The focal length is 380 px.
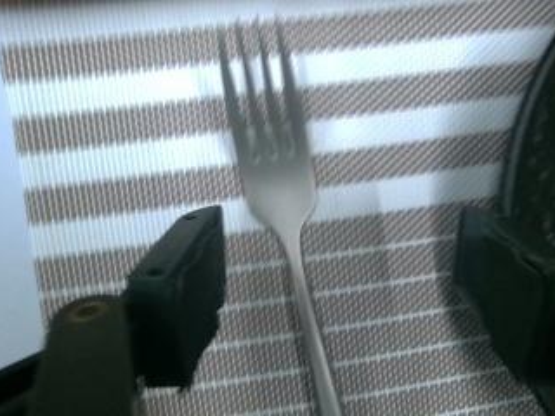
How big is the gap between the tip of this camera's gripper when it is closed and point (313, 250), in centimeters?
2.0

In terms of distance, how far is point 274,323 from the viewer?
0.426ft

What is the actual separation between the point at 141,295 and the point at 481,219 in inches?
2.92

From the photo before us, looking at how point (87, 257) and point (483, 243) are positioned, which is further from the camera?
point (87, 257)

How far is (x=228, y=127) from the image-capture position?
12.6 centimetres

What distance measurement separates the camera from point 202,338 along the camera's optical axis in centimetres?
8.0

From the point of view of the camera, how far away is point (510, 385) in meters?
0.131

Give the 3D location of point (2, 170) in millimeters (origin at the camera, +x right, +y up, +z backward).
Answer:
(-87, 12, -126)

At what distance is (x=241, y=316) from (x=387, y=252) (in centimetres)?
5.5

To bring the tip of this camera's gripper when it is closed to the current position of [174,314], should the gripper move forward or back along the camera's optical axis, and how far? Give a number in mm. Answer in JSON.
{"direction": "back", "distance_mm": 44}

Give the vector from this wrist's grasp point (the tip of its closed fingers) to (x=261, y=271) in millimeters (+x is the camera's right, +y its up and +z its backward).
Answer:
(-23, -15, -17)

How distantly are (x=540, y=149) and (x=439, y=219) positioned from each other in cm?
3.7

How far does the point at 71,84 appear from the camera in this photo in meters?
0.125

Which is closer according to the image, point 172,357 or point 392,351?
point 172,357

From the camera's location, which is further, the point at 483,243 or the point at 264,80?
the point at 264,80

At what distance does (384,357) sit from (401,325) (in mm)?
13

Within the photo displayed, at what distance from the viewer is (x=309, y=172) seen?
12.6cm

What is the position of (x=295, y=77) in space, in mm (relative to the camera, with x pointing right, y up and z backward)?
(6, 44, -125)

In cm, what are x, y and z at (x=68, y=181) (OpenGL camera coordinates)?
(-6.7, 0.9, -12.7)

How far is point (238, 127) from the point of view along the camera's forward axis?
12.6 cm

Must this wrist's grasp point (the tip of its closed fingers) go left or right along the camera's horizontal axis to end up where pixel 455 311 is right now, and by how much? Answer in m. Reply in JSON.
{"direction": "right", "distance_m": 0.046}

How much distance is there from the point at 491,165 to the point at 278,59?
3.24 inches

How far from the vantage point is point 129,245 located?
0.420ft

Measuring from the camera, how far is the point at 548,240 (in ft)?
0.369

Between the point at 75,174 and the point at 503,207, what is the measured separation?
0.133 meters
